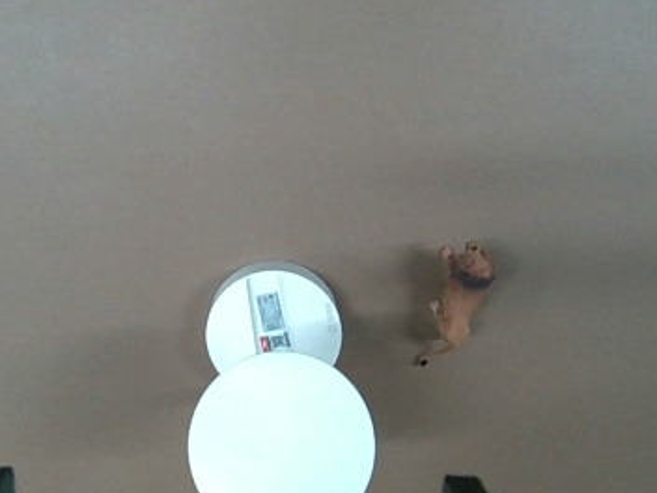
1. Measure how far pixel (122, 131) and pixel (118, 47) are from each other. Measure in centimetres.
approx 7.0 centimetres
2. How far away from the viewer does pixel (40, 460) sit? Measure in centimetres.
66.7 centimetres from the camera.
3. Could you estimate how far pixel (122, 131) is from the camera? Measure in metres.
About 0.610 metres from the camera.
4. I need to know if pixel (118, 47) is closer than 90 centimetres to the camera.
Yep
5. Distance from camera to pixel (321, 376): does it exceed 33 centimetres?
Yep
